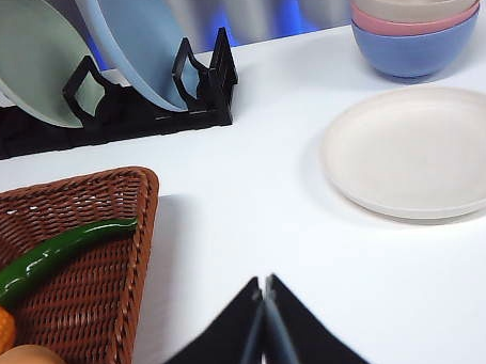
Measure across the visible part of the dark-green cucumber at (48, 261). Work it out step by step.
True size: about 3.0 cm
Opposite edges: (37, 244), (55, 272)
Size in the image = sqrt((55 - 37)^2 + (272 - 244)^2) = 33 px
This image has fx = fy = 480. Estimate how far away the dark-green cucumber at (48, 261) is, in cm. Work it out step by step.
Distance from the camera = focal length * true size / size in the image = 480 * 3.0 / 33 = 43.6 cm
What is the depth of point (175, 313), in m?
0.41
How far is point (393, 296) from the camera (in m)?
0.38
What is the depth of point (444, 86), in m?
0.53
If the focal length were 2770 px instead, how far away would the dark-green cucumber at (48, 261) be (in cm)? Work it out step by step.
Distance from the camera = focal length * true size / size in the image = 2770 * 3.0 / 33 = 251.8 cm
